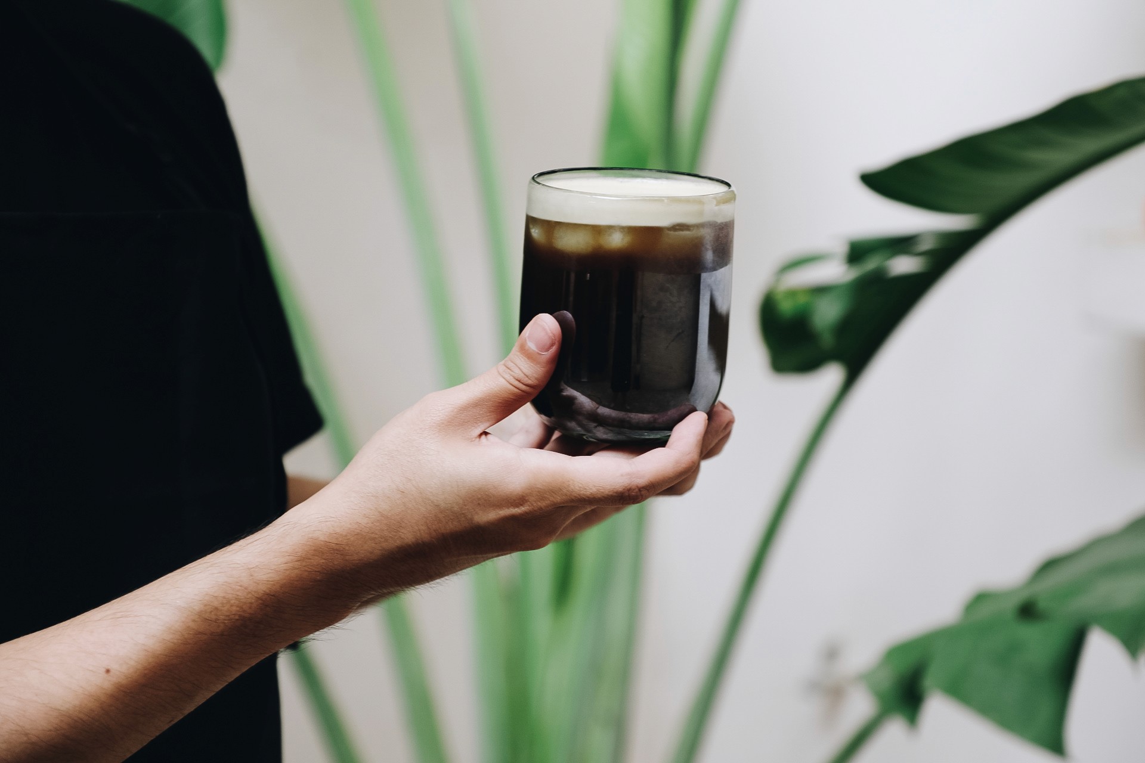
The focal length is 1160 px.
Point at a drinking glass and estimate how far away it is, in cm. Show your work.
Location: (629, 295)
Opposite edges: (627, 169), (631, 439)
Size in the image = sqrt((631 - 627)^2 + (439 - 169)^2) = 270 px
Actual size: about 10.0 cm
Depth = focal length * actual size / size in the image = 1160 * 10.0 / 270 = 43.0 cm
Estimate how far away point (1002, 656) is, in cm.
60.5
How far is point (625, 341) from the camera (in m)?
0.427
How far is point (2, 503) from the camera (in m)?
0.482
